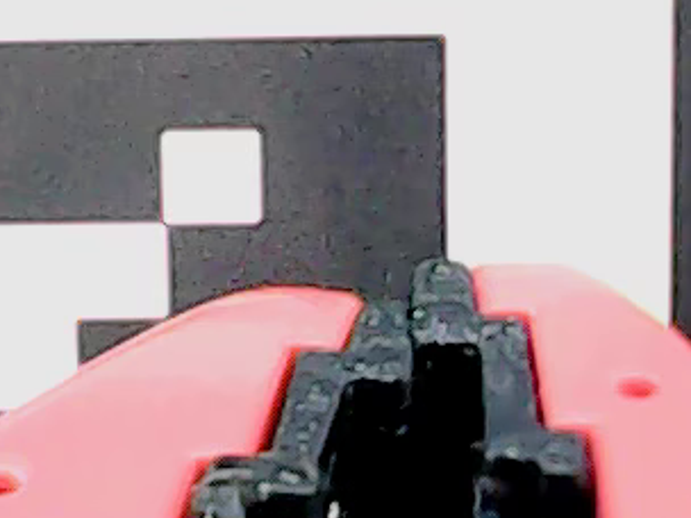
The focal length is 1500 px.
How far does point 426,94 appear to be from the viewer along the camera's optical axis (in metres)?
0.081

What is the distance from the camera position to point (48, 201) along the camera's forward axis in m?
0.082

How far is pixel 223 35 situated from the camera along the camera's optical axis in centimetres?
8.1

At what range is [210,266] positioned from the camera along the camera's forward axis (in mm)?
81

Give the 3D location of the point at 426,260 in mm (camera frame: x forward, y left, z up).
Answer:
(80, -4, 0)

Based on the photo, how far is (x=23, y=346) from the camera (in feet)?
0.270

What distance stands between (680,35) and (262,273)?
1.03 inches

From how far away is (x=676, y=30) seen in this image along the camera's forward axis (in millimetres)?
80

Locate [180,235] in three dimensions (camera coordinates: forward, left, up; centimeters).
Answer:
(8.1, 0.9, 0.1)

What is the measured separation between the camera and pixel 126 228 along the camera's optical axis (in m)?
0.082

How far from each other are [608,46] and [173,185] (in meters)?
0.025

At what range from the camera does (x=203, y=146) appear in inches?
3.20

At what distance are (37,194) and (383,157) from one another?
1.9cm

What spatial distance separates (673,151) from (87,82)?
0.032 meters

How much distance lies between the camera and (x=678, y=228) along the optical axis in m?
0.080

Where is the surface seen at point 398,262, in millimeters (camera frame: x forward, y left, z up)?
(81, -3, 0)
